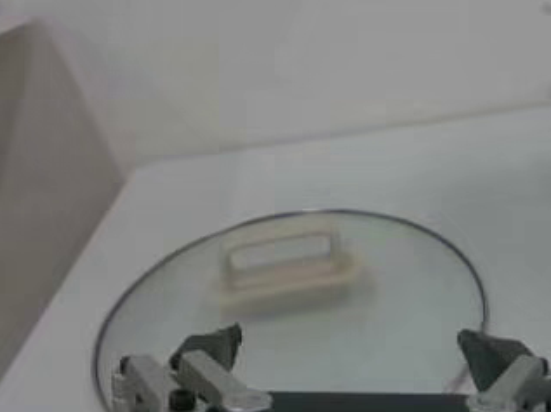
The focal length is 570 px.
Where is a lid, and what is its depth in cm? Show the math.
Position in the image: (351, 292)
Edges: (111, 311), (483, 297)
Size in the image = sqrt((483 - 111)^2 + (311 - 297)^2) = 372 px
Physical size: about 28.3 cm
Depth = focal length * physical size / size in the image = 570 * 28.3 / 372 = 43.4 cm
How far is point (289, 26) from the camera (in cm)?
66.8
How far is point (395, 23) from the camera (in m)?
0.670
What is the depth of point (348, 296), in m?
0.427
